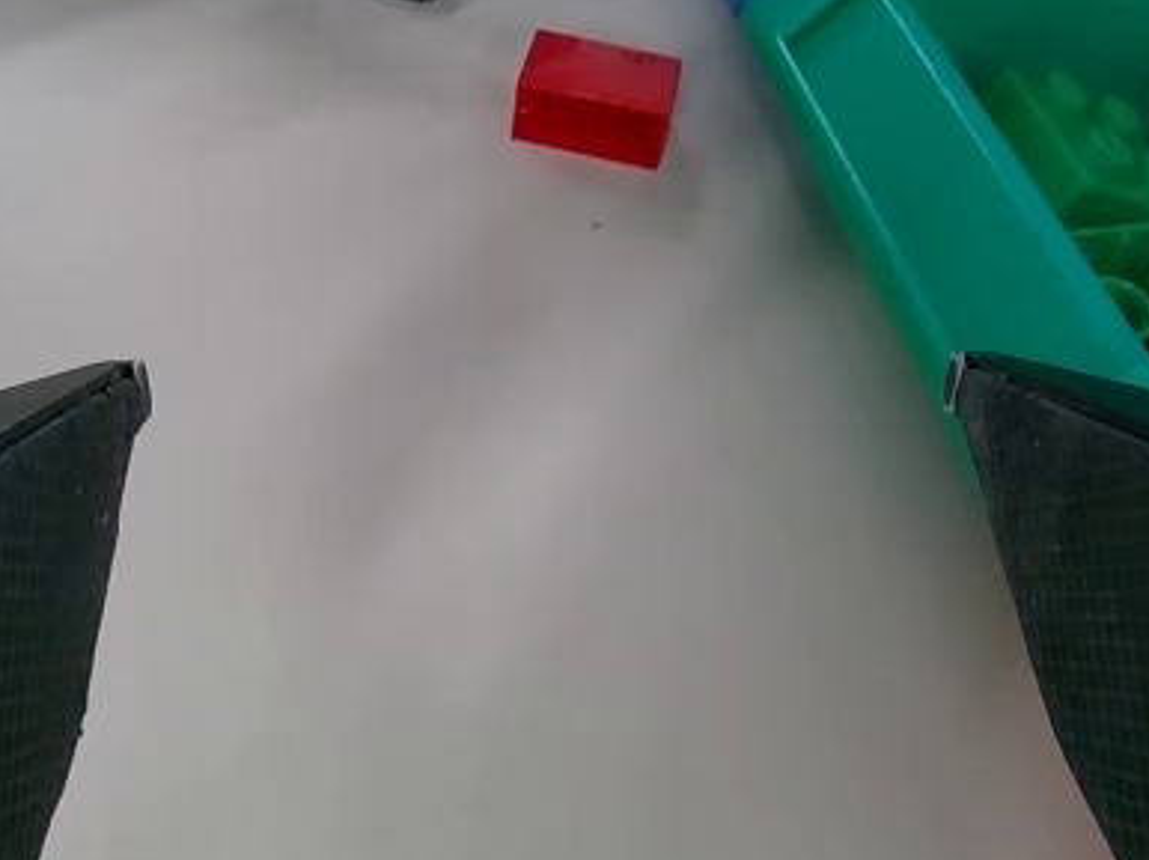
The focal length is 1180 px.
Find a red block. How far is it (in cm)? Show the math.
Pixel: (590, 96)
Endpoints: (519, 82), (670, 115)
Span in the image = √((670 - 519)² + (115 - 82)²) = 155 px
Real span ≈ 3.2 cm
Depth = focal length × real span / span in the image = 1180 × 3.2 / 155 = 24.4 cm
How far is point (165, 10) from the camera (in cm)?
27.6
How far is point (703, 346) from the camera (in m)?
0.22
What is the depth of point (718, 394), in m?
0.21
